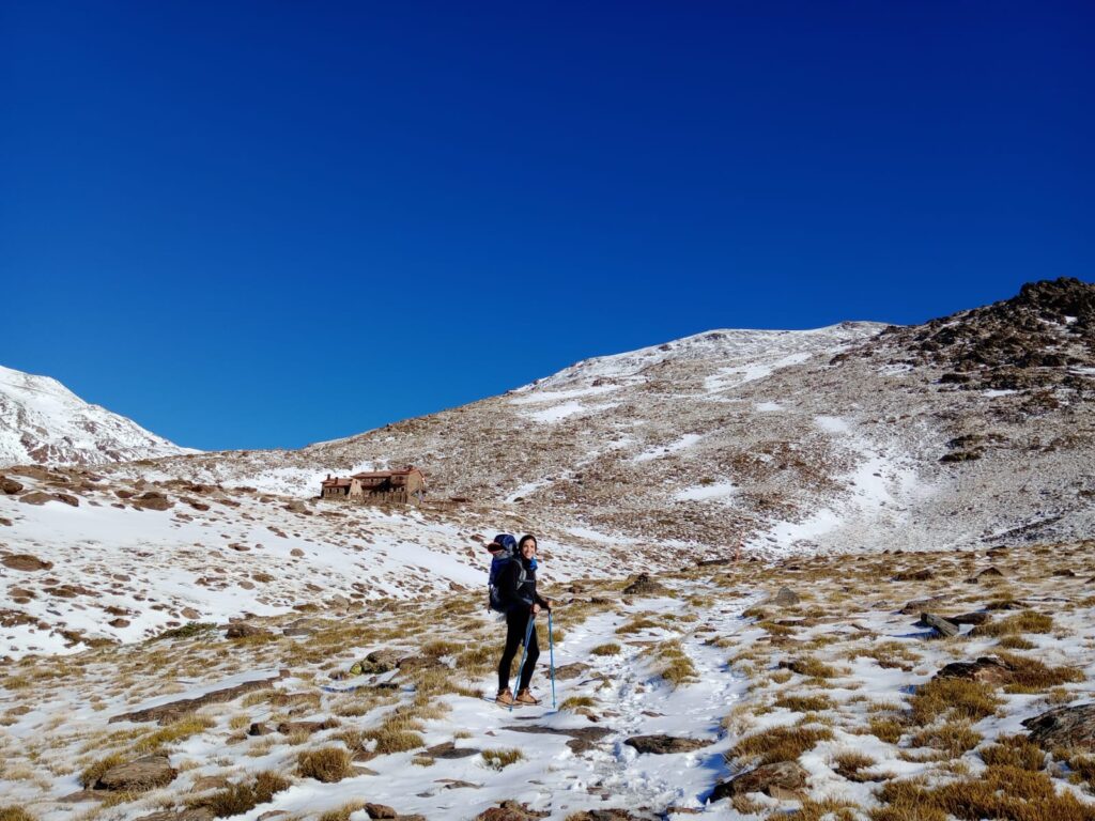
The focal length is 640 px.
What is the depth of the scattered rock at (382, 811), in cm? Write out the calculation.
Endpoints: (365, 811), (396, 812)
Real span ≈ 32.8 cm
Apparent span = √((396 - 365)² + (812 - 811)²) = 31 px
Depth = focal length · real span / apparent span = 640 · 32.8 / 31 = 677.2 cm
